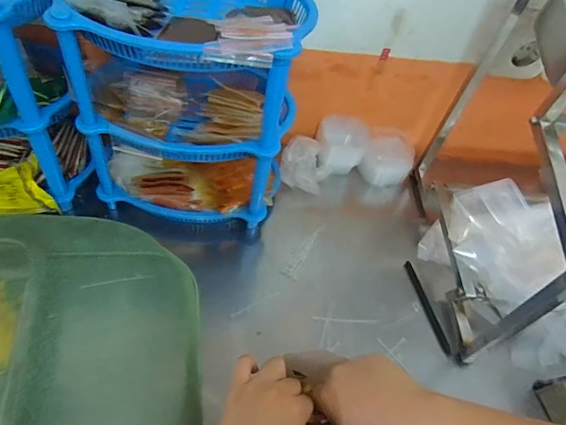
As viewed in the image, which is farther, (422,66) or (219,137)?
(422,66)

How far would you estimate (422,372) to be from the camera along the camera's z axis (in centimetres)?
56.6

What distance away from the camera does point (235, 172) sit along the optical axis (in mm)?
685

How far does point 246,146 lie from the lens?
51.2 centimetres

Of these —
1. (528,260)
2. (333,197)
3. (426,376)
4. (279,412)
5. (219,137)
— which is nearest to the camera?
(279,412)

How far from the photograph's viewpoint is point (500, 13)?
600 mm

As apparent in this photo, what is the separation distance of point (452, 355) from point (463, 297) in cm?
7.8

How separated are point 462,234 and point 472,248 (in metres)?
0.062

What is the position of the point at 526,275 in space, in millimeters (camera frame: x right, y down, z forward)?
(336, 87, 619)

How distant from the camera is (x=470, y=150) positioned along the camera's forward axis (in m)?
0.838

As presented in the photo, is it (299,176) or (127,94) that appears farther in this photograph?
(299,176)

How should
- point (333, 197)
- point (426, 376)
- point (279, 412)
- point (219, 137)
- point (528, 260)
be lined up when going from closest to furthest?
point (279, 412) → point (219, 137) → point (426, 376) → point (528, 260) → point (333, 197)

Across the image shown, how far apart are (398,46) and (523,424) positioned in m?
0.512

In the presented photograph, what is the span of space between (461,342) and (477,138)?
44.8 cm

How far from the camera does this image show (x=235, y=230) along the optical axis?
65.7 centimetres

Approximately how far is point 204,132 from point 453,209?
16.47 inches

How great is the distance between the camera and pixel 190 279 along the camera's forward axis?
1.845 feet

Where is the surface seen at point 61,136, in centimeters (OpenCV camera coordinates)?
(-37.7, -13.0, 66.3)

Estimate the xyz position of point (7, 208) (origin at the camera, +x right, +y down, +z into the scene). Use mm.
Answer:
(-344, -5, 484)

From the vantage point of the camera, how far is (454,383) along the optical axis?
1.862 ft

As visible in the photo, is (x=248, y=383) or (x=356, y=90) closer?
(x=248, y=383)

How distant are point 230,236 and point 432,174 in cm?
52.8

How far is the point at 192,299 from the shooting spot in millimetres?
540
